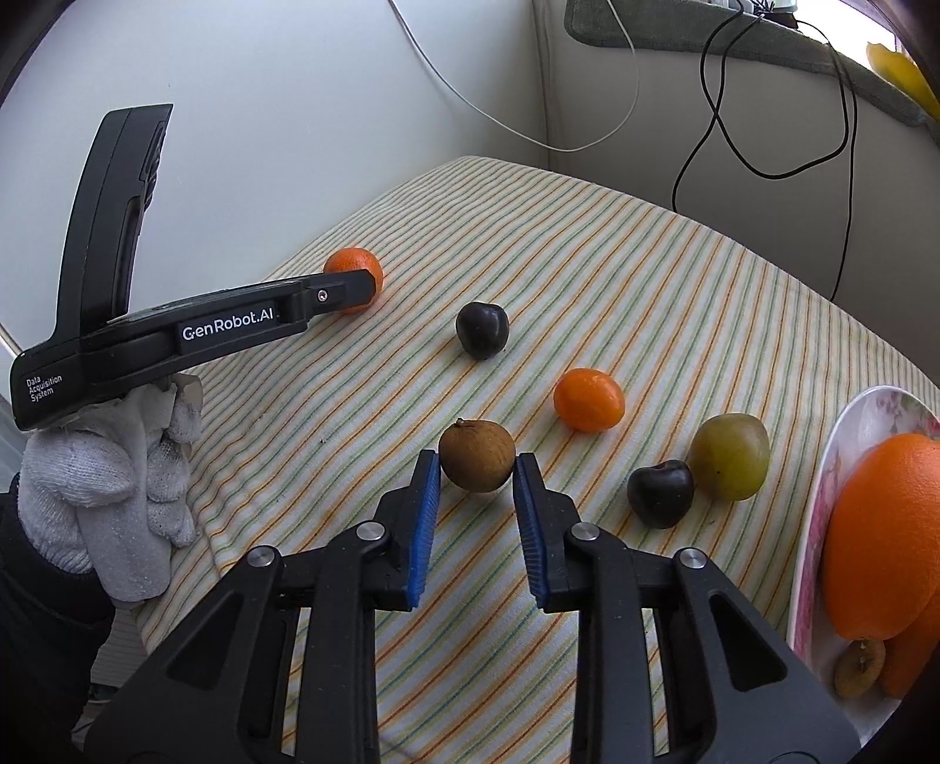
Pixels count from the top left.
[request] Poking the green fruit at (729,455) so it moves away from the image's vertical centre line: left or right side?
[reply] Left.
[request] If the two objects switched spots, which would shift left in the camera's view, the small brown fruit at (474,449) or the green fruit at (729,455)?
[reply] The green fruit.
